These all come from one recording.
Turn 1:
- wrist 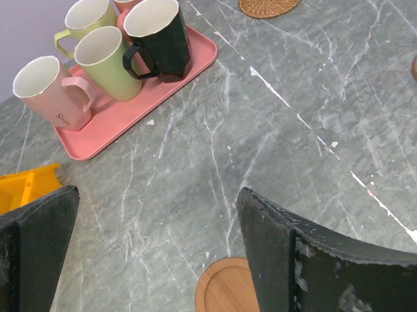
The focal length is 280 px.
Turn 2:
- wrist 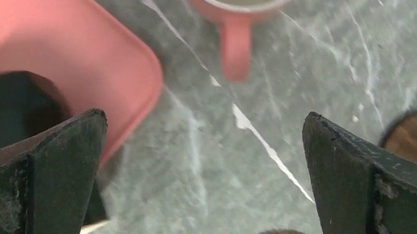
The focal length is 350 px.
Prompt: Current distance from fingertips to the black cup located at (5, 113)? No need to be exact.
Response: 13 centimetres

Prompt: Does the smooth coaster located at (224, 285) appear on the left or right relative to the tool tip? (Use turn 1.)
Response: Right

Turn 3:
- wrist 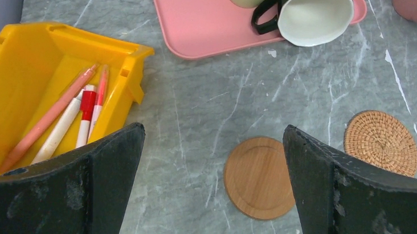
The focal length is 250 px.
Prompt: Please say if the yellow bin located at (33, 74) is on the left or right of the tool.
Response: Left

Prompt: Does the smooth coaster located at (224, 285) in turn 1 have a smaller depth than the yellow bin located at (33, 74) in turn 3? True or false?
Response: False

